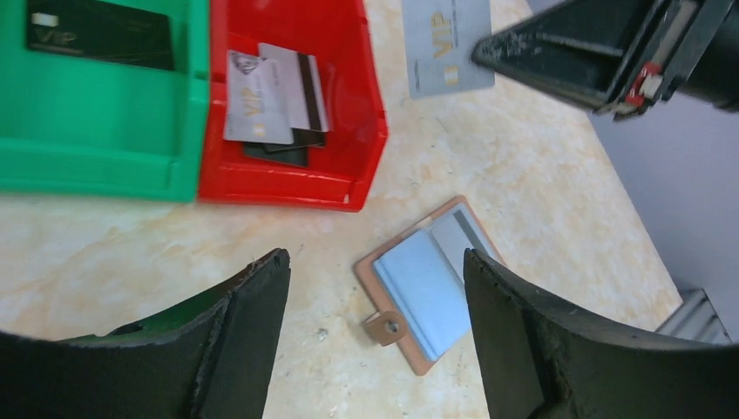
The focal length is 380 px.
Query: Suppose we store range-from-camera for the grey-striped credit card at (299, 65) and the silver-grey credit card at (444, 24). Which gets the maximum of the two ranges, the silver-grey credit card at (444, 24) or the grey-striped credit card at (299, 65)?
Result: the grey-striped credit card
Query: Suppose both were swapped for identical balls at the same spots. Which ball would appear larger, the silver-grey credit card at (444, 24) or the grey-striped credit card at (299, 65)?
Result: the silver-grey credit card
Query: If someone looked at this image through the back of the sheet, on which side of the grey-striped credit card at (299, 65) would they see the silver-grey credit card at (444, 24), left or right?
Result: left
